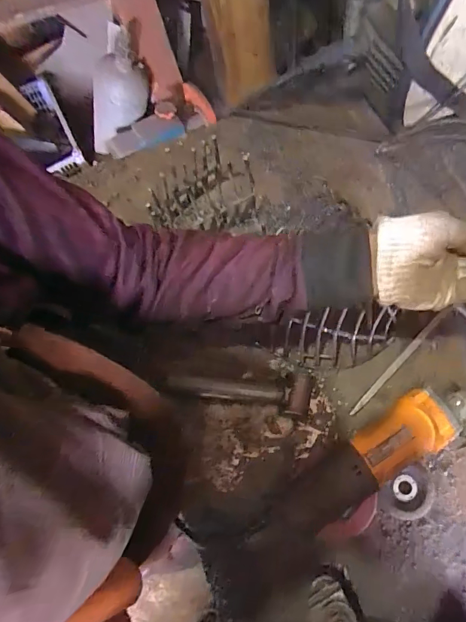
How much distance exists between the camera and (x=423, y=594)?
38.3cm

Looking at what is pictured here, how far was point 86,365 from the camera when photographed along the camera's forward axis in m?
0.27

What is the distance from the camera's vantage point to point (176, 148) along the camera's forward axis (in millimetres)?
641

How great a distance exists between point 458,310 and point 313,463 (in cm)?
28.1

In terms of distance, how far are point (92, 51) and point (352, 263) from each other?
1516 millimetres

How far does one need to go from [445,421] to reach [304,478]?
0.17 m

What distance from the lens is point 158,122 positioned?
1252mm

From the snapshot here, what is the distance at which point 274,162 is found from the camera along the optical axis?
0.63m

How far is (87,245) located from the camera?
0.32m

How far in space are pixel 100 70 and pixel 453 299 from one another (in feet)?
3.90

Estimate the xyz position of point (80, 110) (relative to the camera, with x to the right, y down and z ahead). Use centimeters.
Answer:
(-55.9, -77.2, 168.7)

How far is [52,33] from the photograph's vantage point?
4.733 feet

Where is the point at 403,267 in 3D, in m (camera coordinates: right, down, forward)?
(0.151, -0.037, 0.320)

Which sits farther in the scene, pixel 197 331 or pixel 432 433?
pixel 197 331

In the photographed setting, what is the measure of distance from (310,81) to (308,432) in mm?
562

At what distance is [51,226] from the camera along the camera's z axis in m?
0.29

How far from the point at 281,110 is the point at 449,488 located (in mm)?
620

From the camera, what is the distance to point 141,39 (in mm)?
1186

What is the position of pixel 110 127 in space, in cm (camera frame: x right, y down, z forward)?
(-34.5, -54.8, 129.0)

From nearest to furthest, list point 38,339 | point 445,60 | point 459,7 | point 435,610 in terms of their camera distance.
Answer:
point 38,339 → point 435,610 → point 459,7 → point 445,60

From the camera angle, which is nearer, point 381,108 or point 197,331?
point 197,331

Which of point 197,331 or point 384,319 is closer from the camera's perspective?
point 384,319

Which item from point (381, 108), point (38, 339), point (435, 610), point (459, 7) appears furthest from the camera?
point (381, 108)
